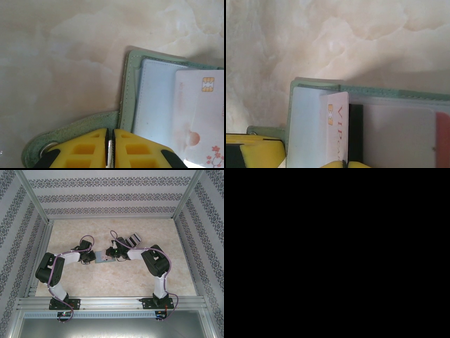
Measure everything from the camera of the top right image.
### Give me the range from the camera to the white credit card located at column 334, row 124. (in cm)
roughly 10.6 centimetres

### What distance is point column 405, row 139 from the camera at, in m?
roughly 0.080 metres

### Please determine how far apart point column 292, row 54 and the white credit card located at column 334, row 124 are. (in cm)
roughly 9.3 centimetres

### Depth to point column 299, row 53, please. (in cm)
roughly 17.1 centimetres

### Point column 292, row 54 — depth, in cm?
roughly 17.9 centimetres

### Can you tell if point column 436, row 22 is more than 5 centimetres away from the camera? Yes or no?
yes

